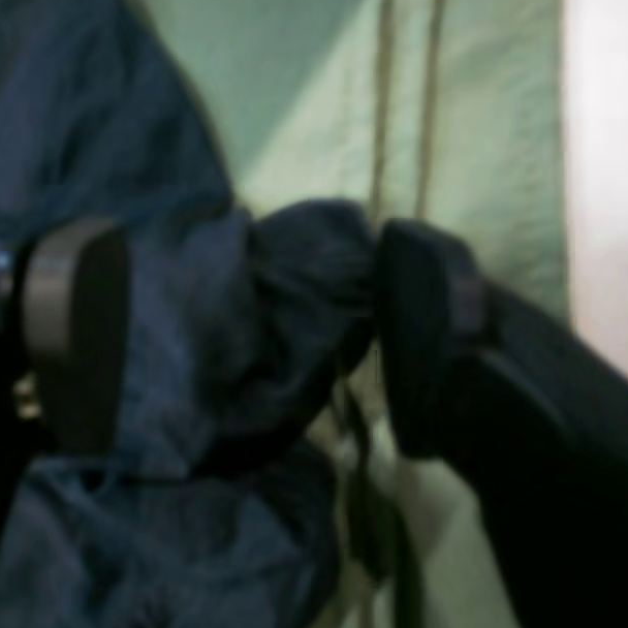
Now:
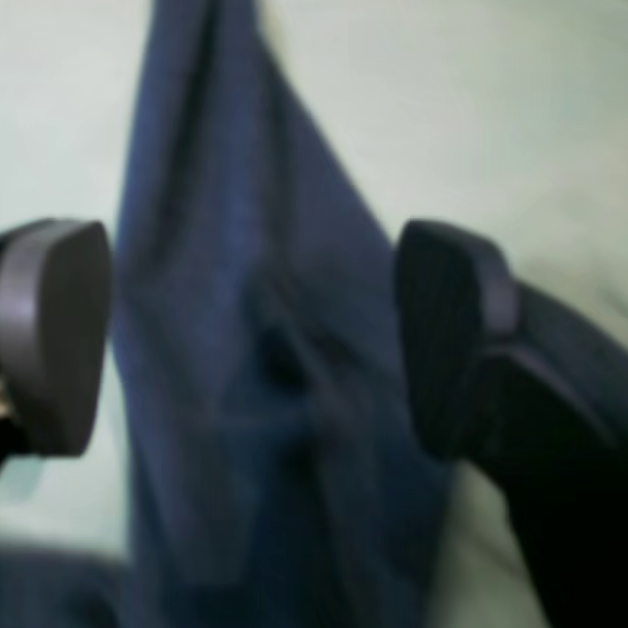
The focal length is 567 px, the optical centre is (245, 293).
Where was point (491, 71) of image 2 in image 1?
out of view
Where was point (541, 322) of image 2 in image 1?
on the gripper
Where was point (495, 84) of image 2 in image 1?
out of view
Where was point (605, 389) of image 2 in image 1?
on the gripper
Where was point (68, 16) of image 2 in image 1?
out of view
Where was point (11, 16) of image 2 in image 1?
out of view
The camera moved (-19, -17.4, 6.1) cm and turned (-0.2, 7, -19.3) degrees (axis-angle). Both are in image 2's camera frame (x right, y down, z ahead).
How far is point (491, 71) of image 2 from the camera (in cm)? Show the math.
Same point in image 1: out of view, so can't triangulate
Estimated depth ~ 18.3 cm
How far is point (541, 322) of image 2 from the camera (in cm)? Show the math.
Same point in image 1: it moves with the camera, so can't triangulate
Estimated depth ~ 7.3 cm
